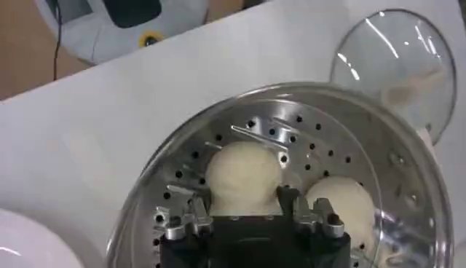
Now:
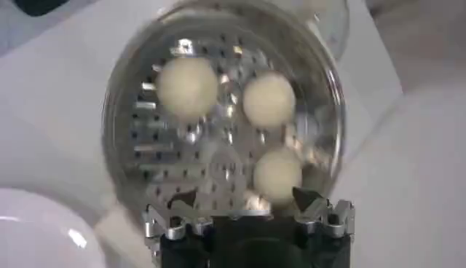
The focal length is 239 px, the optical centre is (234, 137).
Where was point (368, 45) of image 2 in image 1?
out of view
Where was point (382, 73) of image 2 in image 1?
out of view
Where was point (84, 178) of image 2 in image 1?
[102, 219]
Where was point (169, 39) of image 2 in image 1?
[232, 112]
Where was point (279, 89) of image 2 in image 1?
[357, 210]
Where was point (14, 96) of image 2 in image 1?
[64, 118]
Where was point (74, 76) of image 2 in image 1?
[125, 109]
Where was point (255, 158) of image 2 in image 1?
out of view
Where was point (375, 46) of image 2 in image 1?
out of view
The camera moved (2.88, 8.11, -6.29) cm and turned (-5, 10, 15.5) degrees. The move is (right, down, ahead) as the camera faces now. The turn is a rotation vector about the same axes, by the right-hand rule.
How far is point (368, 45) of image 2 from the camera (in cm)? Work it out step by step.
In image 1: out of view, so can't triangulate
Depth ~ 64.3 cm
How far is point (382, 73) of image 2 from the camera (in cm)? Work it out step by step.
In image 1: out of view, so can't triangulate
Depth ~ 67.1 cm
